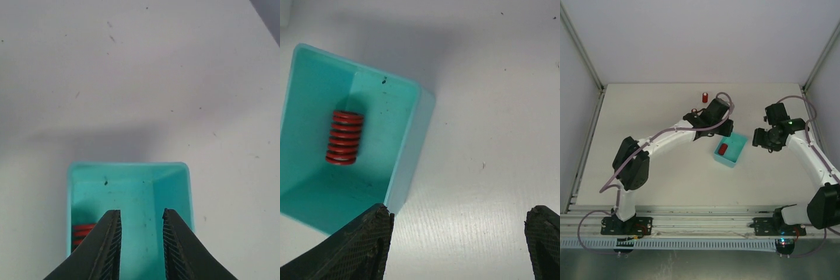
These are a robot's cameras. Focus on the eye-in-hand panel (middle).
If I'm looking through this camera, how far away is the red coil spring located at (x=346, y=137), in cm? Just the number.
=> 23.6
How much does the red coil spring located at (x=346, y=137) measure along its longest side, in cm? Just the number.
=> 5.5
